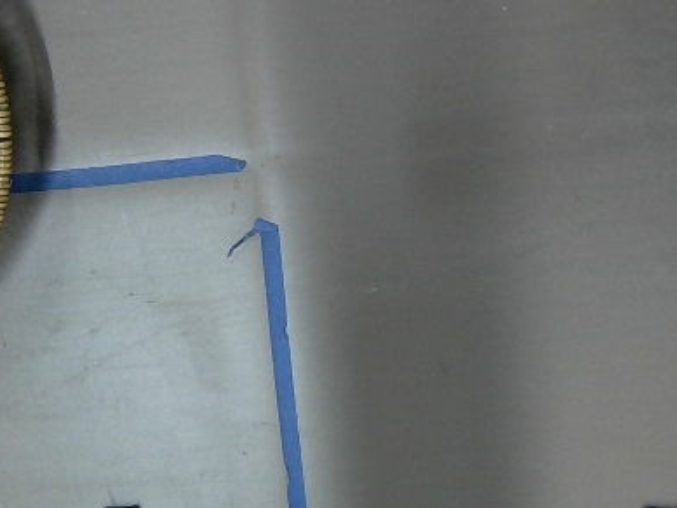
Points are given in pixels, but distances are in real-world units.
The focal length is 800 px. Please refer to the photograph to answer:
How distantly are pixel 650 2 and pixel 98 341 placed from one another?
0.331m

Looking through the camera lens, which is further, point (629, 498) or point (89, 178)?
point (629, 498)

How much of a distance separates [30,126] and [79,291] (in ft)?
0.292

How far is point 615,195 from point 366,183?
0.419 feet

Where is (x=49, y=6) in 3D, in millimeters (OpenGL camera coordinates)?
(-144, 124, -398)

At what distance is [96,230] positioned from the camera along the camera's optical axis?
41.8 cm

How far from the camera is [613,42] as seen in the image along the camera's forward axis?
0.405 meters

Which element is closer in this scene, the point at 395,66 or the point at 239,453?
the point at 395,66

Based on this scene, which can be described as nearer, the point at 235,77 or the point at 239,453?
the point at 235,77

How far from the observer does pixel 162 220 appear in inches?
16.43

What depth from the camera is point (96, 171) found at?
41.2 cm

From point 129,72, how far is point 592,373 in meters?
0.288

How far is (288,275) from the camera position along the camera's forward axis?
0.423 m

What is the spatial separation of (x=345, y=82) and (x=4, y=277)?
20.7 centimetres

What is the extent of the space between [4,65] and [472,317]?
274 millimetres

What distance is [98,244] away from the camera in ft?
1.374

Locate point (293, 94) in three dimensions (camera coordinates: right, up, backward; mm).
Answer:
(-23, 81, -408)

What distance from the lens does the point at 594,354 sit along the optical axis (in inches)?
17.02

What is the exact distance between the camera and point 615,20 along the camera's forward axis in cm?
40.4

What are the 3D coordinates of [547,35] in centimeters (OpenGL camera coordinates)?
(10.3, 10.8, -40.4)

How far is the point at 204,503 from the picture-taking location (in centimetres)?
44.5
